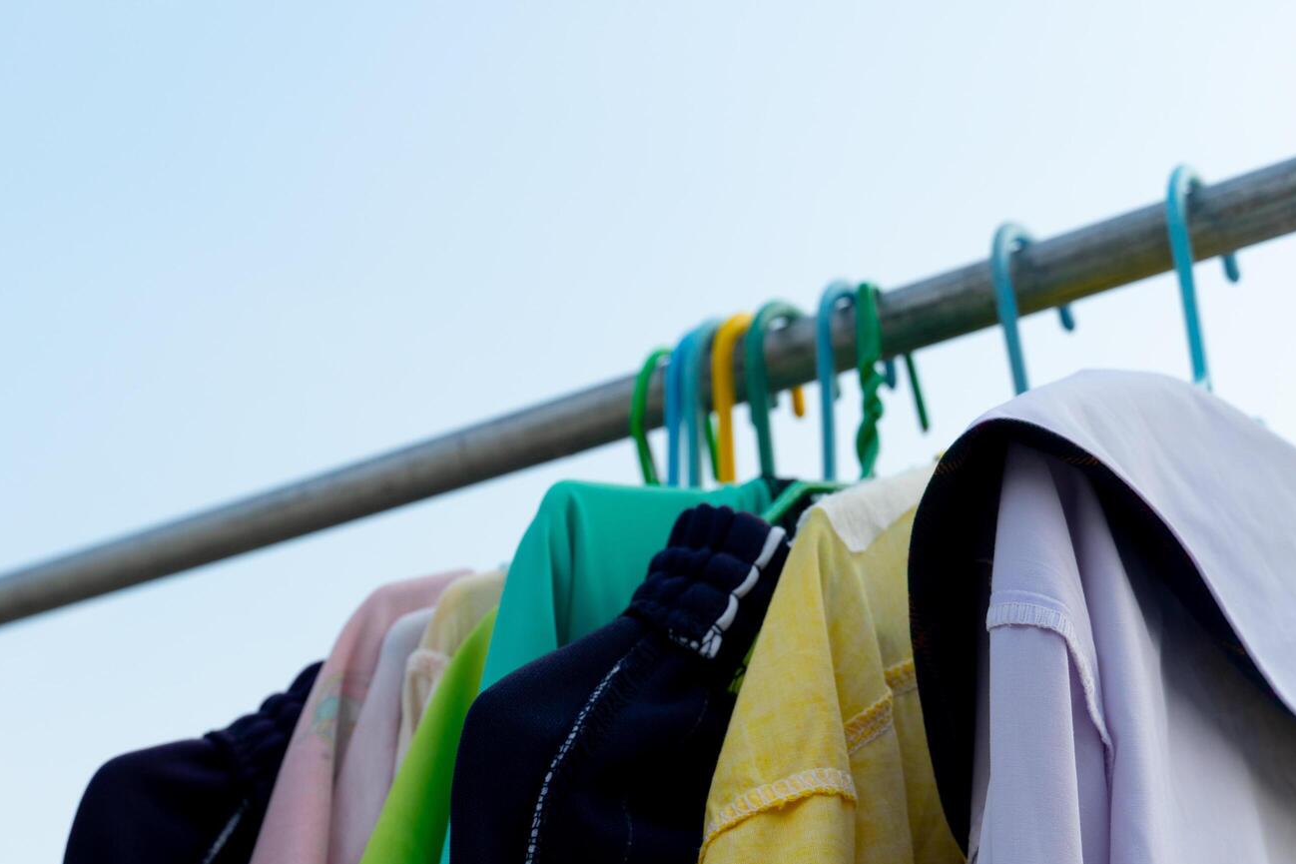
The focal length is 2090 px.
Any idea how far the hanger hook @ (1183, 266) is from the clothes hanger @ (765, 406) (cm)?

Approximately 21.3 cm.

How long is the hanger hook @ (1183, 266) (cm)?

It's 10.0 cm long.

